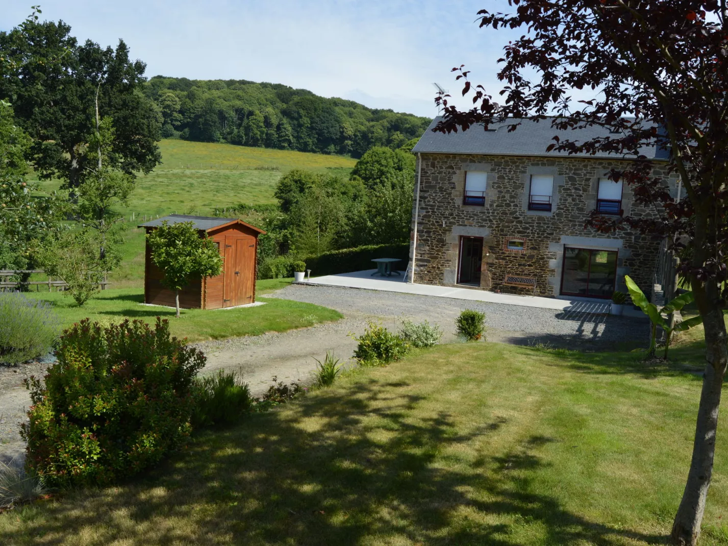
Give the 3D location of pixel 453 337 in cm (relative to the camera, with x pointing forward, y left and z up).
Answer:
(1470, -227, -163)

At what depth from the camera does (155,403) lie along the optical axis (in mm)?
5794

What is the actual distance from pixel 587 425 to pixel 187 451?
437 cm

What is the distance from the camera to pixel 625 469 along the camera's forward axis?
5365 millimetres

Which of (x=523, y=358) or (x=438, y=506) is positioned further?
(x=523, y=358)

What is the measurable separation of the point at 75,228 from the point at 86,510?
108 feet

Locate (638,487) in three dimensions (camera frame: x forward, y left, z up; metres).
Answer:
(5.03, -2.39, -1.86)

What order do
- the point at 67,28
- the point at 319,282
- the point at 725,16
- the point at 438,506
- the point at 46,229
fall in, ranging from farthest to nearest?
the point at 67,28 → the point at 319,282 → the point at 46,229 → the point at 438,506 → the point at 725,16

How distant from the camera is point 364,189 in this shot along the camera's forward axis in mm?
61202

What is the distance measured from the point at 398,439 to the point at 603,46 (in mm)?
4259

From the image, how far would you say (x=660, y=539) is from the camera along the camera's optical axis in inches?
167

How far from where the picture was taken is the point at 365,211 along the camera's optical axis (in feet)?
118

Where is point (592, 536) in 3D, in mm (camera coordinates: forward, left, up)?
(4318, -1700, -1963)

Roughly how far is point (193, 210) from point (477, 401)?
47.3 metres

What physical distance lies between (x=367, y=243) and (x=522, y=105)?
1187 inches

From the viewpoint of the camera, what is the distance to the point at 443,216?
25725mm

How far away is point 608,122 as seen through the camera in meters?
4.99

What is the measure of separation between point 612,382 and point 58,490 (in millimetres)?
7287

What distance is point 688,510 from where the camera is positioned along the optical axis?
4074mm

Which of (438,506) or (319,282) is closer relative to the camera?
(438,506)

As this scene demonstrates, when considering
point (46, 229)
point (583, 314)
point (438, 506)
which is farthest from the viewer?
point (583, 314)

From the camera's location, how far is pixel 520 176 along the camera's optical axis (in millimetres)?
24343
